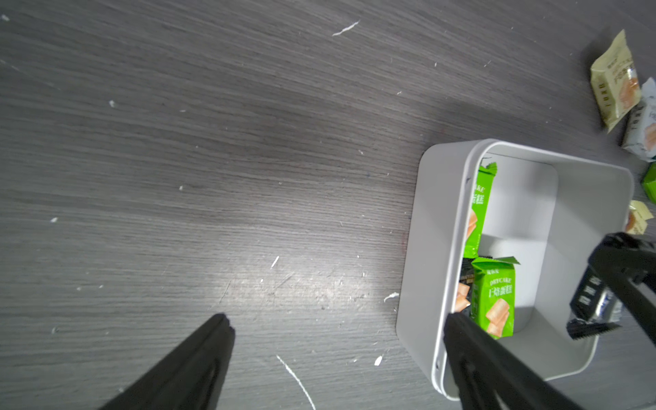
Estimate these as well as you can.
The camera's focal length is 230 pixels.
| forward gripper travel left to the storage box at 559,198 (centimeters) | 16.1 |
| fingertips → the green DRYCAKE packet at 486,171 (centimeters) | 17.1 |
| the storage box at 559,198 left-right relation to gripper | right |
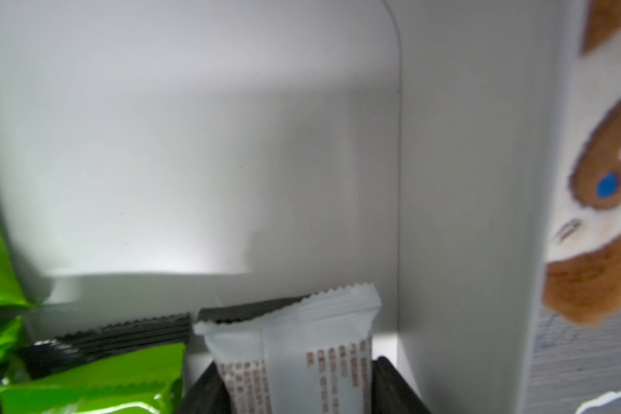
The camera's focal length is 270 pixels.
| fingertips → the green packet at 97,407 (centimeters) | 6.4 |
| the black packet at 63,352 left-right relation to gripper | left |
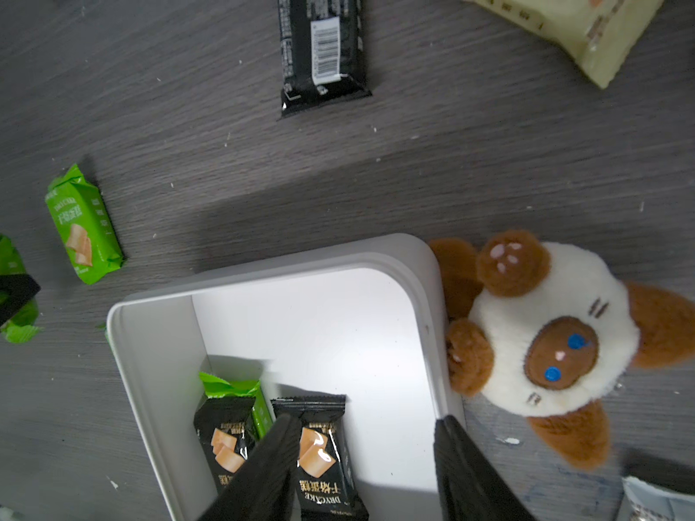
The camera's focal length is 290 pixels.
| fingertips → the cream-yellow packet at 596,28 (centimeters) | 15.6 |
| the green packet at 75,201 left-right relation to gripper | left |
